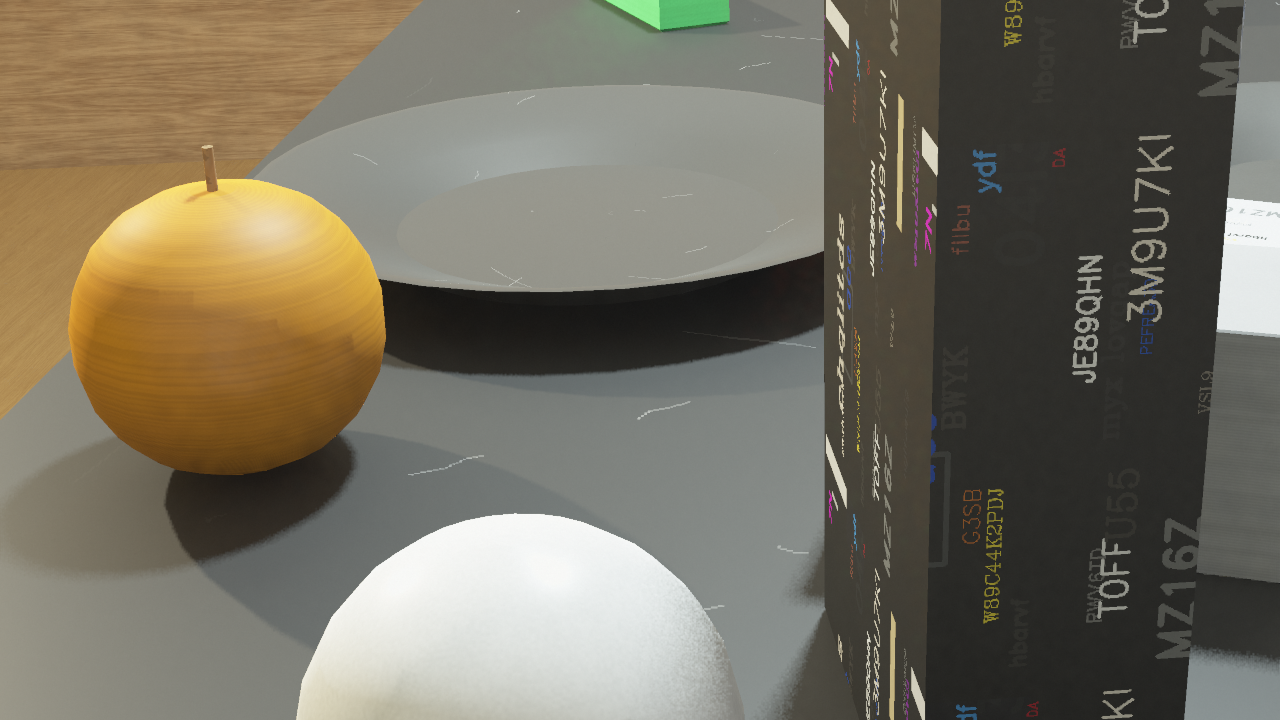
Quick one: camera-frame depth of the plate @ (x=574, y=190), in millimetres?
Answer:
633
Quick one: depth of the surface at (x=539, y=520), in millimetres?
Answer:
286
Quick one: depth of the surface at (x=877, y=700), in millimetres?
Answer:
328
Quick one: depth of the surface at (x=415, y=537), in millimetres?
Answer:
423
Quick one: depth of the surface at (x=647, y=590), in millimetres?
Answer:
277
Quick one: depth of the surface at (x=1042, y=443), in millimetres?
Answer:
269
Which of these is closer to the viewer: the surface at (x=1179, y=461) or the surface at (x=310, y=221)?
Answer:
surface at (x=1179, y=461)
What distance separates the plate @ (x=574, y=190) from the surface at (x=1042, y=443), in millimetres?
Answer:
377
